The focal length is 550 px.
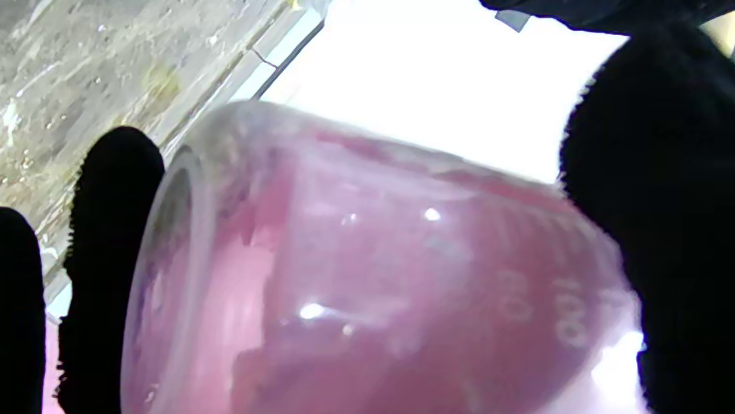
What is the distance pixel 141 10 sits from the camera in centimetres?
25.4

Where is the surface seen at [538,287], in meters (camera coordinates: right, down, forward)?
(0.023, 0.012, 0.083)

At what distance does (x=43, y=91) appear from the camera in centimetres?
21.2

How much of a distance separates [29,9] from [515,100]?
58.5cm

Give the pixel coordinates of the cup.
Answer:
(368, 333)

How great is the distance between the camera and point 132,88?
30.7 centimetres

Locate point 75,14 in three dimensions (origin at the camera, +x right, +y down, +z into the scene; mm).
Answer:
(-114, -76, 201)

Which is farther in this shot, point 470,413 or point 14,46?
point 14,46

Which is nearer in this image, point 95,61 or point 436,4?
point 95,61

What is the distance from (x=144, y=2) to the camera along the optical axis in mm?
251

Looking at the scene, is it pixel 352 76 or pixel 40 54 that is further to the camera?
pixel 352 76

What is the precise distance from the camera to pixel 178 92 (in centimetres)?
40.6

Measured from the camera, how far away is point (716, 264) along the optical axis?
0.209 ft

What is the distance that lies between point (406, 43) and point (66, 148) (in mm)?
488

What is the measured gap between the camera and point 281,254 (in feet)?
0.221

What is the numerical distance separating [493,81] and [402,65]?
0.106m

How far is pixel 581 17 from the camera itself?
19.8 cm

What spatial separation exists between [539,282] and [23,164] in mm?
244
